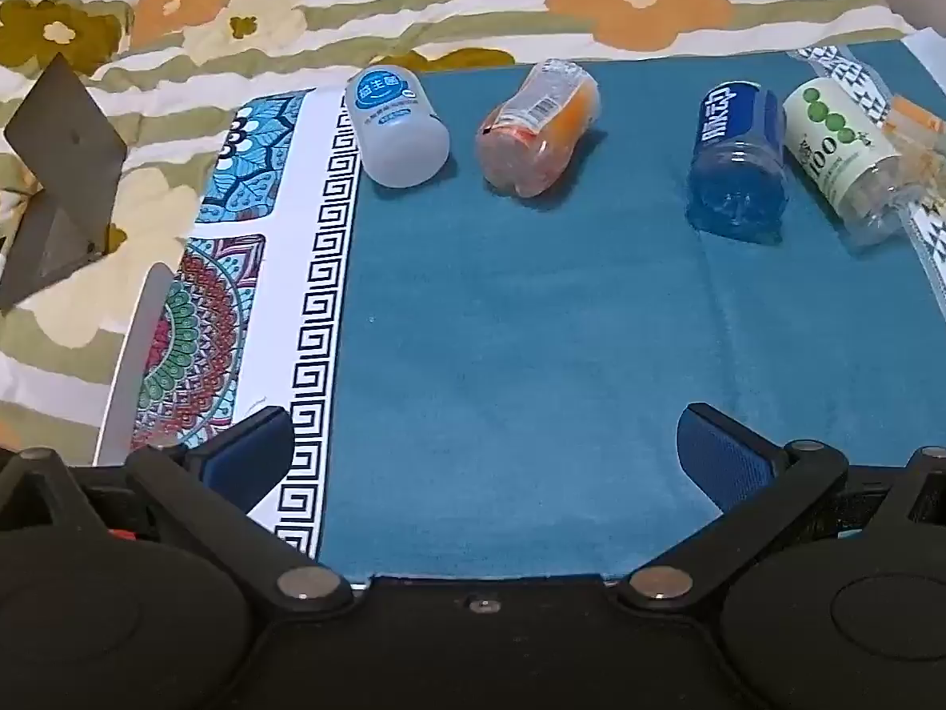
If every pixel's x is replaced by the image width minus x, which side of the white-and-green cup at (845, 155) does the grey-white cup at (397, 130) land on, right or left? right
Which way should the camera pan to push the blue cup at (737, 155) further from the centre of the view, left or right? left
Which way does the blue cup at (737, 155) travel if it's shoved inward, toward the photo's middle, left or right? left
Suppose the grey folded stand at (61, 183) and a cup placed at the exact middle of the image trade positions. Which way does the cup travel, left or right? left
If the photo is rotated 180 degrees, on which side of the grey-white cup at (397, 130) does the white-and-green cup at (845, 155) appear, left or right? left
